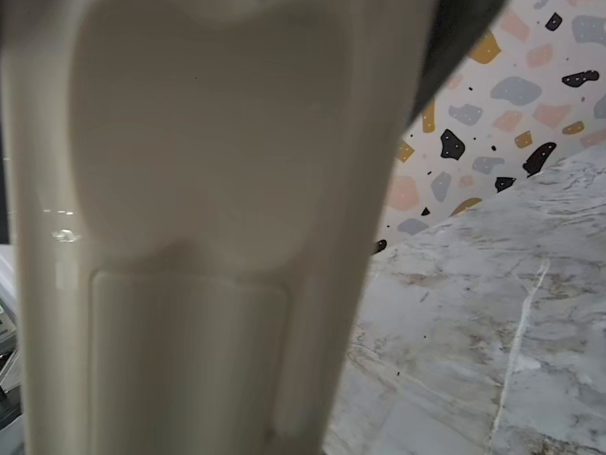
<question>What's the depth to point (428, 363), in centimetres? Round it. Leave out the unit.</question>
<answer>50</answer>
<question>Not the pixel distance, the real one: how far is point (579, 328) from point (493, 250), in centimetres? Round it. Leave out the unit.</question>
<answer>14</answer>
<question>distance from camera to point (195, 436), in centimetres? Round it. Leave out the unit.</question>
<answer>6</answer>
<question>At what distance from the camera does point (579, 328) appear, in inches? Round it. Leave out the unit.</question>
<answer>18</answer>
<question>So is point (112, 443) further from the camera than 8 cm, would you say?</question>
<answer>No.</answer>
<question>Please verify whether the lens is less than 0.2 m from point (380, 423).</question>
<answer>No.</answer>
